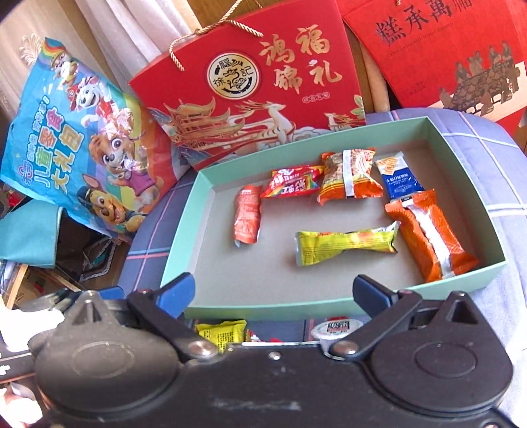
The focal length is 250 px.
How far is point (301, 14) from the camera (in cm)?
20.8
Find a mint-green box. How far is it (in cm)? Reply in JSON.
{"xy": [257, 281], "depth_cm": 29.3}
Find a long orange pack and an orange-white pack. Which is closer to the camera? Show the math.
Long orange pack: pixel (440, 256), depth ≈ 20.0 cm
Orange-white pack: pixel (247, 202), depth ≈ 36.2 cm
Compare the depths: 20.0 < 36.2
Closer: long orange pack
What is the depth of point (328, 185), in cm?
29.6
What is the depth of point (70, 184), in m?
0.43
